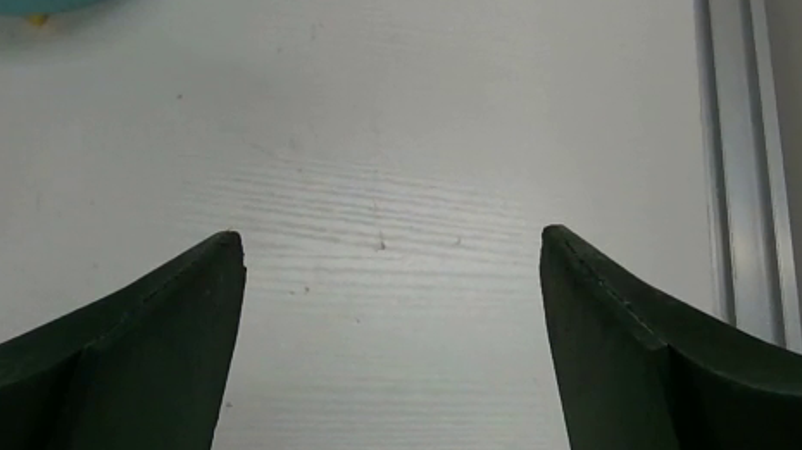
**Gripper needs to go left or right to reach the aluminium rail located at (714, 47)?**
Right

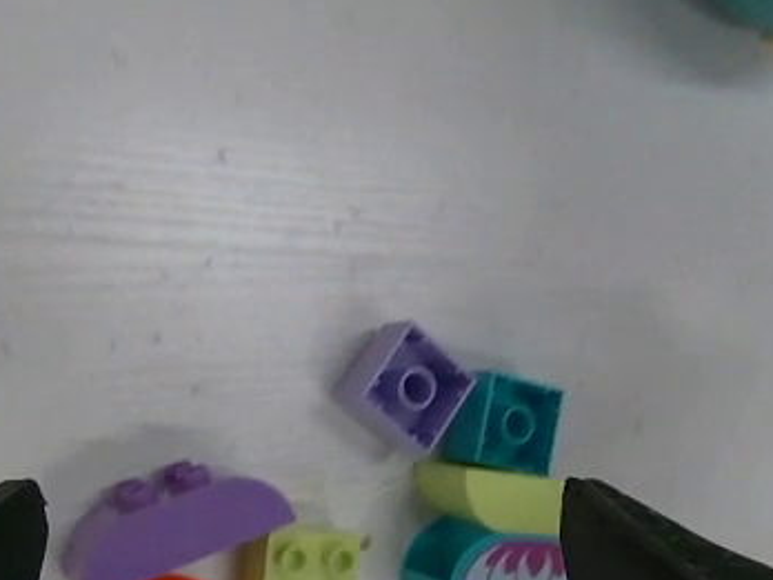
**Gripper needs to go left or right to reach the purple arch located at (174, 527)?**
Left

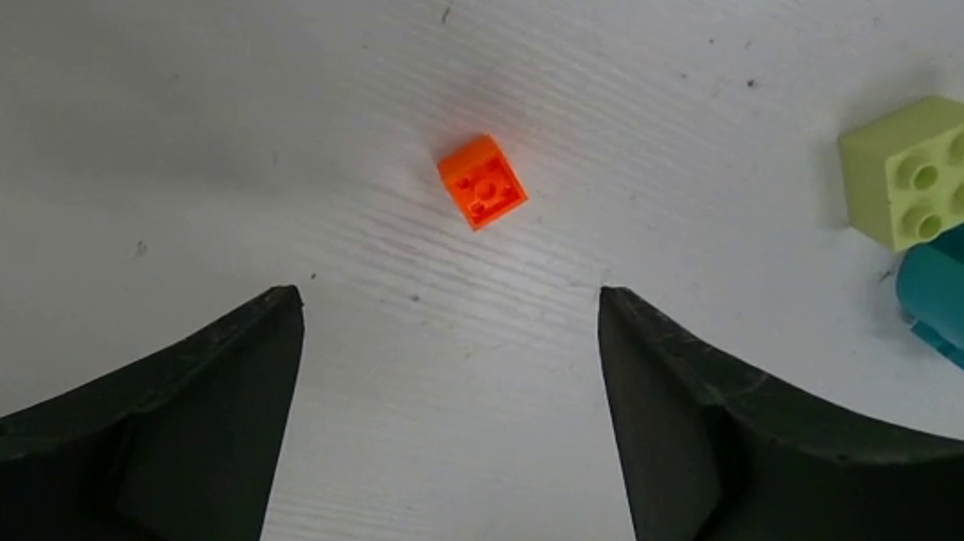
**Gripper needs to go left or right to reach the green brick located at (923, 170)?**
Right

